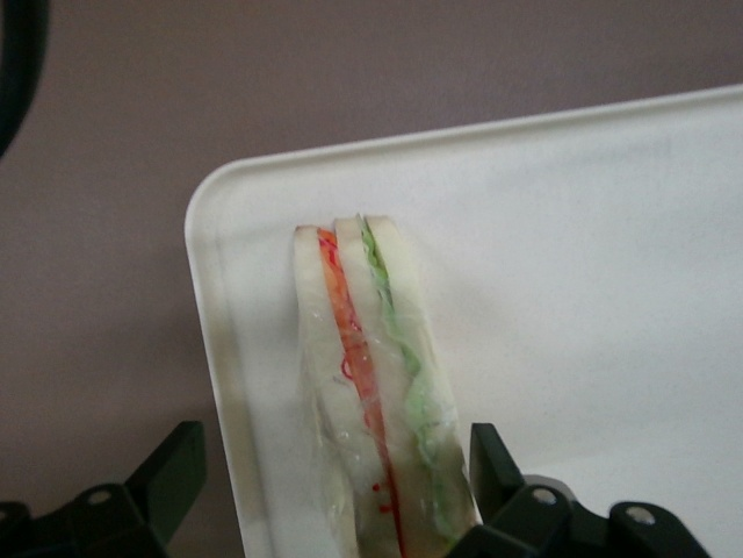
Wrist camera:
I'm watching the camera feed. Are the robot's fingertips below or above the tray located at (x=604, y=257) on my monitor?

below

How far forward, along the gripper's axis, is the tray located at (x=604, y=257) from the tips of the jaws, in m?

0.061

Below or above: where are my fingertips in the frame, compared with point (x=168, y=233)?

below

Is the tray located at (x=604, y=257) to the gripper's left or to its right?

right

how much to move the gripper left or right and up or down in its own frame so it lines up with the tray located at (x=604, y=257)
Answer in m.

right: 0.123 / up: 0.056

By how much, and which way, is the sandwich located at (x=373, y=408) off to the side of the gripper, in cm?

right: 1.2

